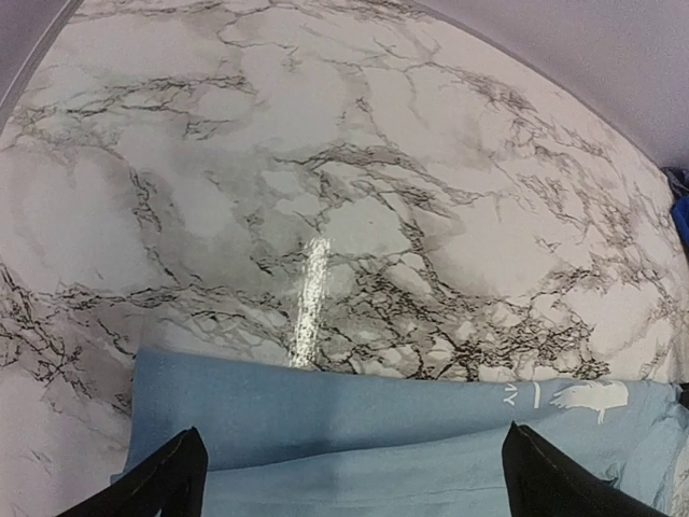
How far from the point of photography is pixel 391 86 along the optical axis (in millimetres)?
259

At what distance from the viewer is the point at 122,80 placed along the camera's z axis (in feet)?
0.626

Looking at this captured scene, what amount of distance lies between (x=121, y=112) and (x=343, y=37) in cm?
17.9

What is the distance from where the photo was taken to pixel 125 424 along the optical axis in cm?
16.1

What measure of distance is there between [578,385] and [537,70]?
341 mm

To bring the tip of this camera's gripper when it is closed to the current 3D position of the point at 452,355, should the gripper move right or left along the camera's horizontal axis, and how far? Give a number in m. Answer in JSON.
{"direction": "right", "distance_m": 0.068}

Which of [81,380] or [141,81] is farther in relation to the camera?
[141,81]

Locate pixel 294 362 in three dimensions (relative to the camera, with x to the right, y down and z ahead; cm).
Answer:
(-3.2, 5.5, 20.0)

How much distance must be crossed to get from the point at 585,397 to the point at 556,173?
21.0 centimetres

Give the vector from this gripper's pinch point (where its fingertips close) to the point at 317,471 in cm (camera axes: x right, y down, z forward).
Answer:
(-1.9, 5.8, 8.1)

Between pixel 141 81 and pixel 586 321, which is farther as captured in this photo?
pixel 586 321

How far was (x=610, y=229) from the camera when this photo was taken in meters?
0.332

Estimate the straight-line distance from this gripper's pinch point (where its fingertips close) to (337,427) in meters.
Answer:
0.105

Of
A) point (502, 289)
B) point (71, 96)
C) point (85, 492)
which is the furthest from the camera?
point (502, 289)

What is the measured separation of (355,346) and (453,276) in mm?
86

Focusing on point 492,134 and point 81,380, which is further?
point 492,134

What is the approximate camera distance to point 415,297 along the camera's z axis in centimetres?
23.2

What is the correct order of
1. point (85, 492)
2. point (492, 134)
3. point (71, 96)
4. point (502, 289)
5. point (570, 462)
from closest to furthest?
point (570, 462), point (85, 492), point (71, 96), point (502, 289), point (492, 134)

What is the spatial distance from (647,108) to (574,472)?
530 mm

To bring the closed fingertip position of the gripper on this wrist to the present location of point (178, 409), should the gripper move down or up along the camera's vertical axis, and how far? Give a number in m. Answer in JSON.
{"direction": "down", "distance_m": 0.021}

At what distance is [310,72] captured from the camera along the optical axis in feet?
0.780

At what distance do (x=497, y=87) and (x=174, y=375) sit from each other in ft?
1.166

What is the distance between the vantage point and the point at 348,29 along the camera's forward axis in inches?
10.15

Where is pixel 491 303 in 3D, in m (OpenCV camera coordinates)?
(0.103, 0.027, 0.253)

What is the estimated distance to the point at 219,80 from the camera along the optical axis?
0.214 meters

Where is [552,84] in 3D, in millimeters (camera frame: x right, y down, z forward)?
(237, -213, 346)

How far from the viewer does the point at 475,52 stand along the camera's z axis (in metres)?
0.306
